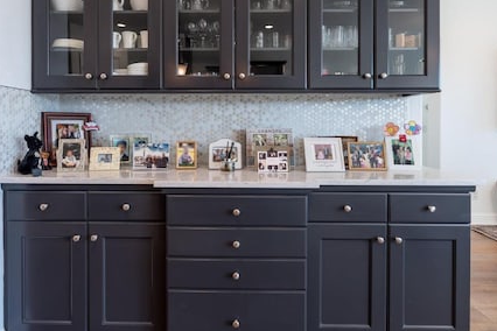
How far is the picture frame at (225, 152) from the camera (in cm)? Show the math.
Opposite edges: (208, 154), (241, 154)
True size ≈ 21.7 cm
Size in pixels = 241 − 208 = 33 px
Focal length ≈ 390 px
Distance from the camera = focal length × true size ÷ size in pixels = 390 × 21.7 ÷ 33 = 256.5 cm
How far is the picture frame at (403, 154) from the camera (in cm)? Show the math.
Opposite edges: (385, 152), (422, 152)
True size ≈ 23.0 cm
Size in pixels = 422 − 385 = 37 px
Distance from the camera = focal length × true size ÷ size in pixels = 390 × 23.0 ÷ 37 = 242.4 cm
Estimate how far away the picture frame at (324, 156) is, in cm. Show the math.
Opposite edges: (304, 154), (343, 154)
True size ≈ 24.1 cm
Size in pixels = 343 − 304 = 39 px
Distance from the camera = focal length × true size ÷ size in pixels = 390 × 24.1 ÷ 39 = 241.0 cm
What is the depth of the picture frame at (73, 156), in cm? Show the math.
Opposite edges: (71, 138), (71, 170)
True size ≈ 19.0 cm
Size in pixels = 170 − 138 = 32 px
Distance from the camera = focal length × true size ÷ size in pixels = 390 × 19.0 ÷ 32 = 231.6 cm
